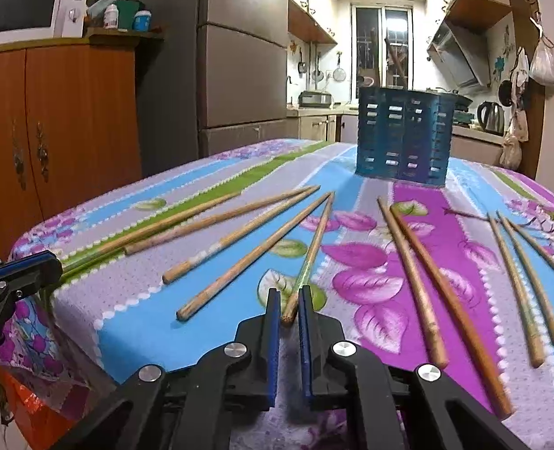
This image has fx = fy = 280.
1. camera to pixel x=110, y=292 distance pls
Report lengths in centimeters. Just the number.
15.0
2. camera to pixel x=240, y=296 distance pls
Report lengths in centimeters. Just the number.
15.5
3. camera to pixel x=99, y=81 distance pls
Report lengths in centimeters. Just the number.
64.1
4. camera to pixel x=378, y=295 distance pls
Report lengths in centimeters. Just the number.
15.1
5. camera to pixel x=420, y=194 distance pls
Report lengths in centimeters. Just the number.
32.6
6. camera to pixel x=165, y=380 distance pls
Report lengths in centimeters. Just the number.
6.8
